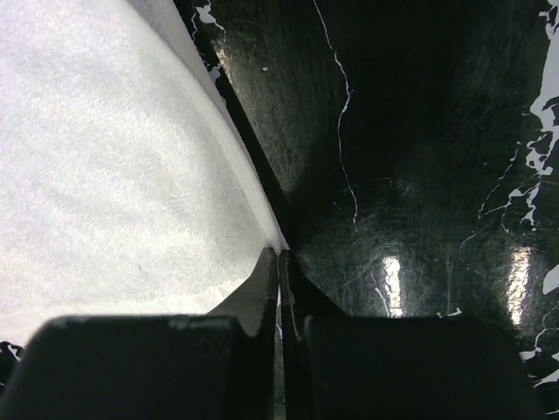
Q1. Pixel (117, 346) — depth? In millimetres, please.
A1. About 33 millimetres.

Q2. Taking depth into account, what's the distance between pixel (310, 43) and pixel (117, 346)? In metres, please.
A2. roughly 0.10 metres

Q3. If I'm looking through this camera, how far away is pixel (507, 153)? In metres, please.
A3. Maybe 0.11 metres.

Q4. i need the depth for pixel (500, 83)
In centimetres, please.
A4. Looks like 10 centimetres.

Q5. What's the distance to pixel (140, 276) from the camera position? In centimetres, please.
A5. The camera is 17 centimetres from pixel (140, 276).

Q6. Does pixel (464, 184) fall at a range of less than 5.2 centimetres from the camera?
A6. No

